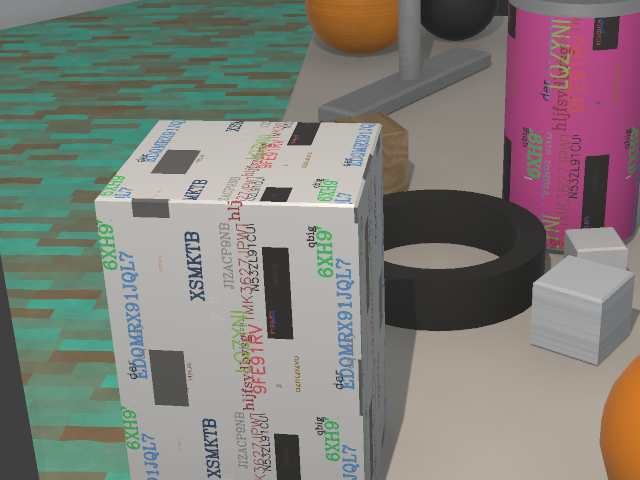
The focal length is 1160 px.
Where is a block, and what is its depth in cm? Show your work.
Pixel: (582, 309)
Endpoints: (568, 356), (593, 262)
Apparent span = √((593 − 568)² + (356 − 262)²) = 97 px
Real span ≈ 4.1 cm
Depth = focal length × real span / apparent span = 1160 × 4.1 / 97 = 49.0 cm
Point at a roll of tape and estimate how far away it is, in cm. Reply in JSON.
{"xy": [462, 287], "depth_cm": 48.9}
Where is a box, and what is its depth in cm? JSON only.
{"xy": [249, 300], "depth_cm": 34.1}
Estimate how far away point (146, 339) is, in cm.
35.3
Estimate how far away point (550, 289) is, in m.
0.467
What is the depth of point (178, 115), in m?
2.933
